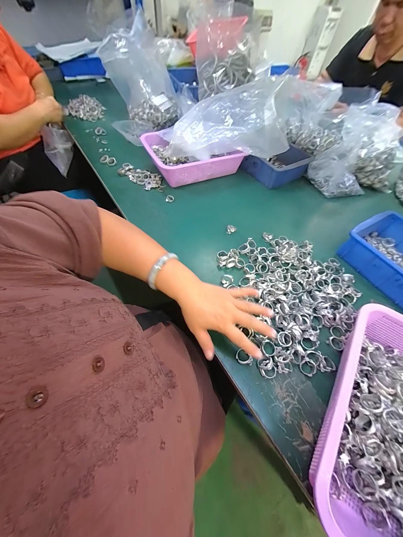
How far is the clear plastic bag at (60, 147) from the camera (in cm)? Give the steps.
Edge pixels: (56, 125), (64, 177)
Real size ≈ 21.8 cm
Apparent size = sqrt((64 - 56)^2 + (177 - 125)^2) = 53 px
Focal length ≈ 190 px
Distance from the camera = focal length * real size / apparent size = 190 * 21.8 / 53 = 78.2 cm
